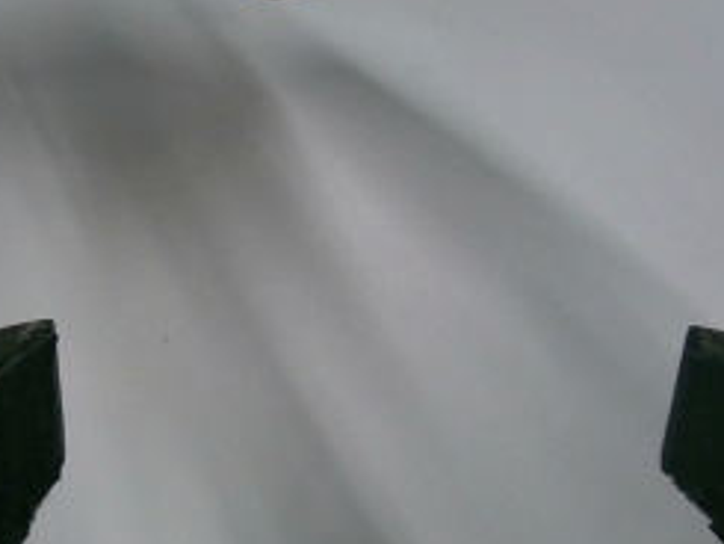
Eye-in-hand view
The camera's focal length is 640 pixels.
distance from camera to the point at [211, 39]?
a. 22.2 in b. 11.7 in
b. 11.7 in
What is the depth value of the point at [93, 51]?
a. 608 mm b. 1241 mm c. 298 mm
c. 298 mm
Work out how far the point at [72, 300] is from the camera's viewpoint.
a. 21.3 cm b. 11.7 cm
a. 21.3 cm
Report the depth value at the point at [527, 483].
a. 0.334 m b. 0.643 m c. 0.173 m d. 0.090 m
c. 0.173 m
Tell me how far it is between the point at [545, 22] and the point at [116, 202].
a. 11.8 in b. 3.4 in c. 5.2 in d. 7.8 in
d. 7.8 in
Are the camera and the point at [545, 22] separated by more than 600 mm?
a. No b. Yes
a. No
